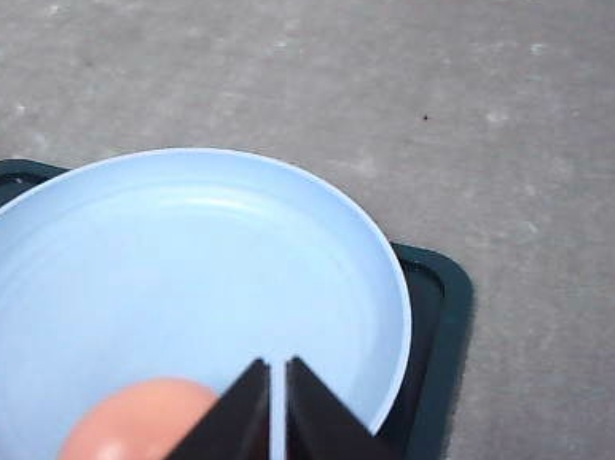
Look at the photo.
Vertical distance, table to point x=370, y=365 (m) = 0.019
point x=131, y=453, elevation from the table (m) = 0.047
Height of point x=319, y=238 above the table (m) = 0.016
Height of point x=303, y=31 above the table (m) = 0.000
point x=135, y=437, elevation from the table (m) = 0.047
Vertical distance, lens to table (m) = 0.258
